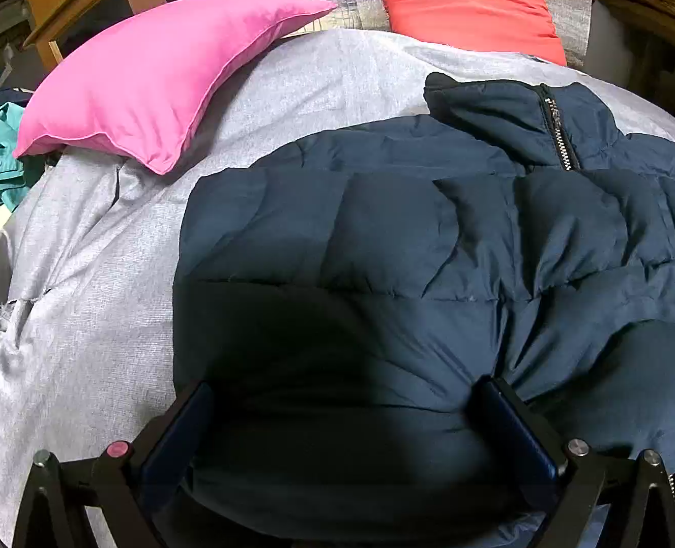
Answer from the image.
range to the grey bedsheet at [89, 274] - 8 inches.
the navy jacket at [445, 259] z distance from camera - 4 inches.
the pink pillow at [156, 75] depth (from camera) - 9 inches.
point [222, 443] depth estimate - 4 inches.
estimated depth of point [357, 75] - 13 inches.
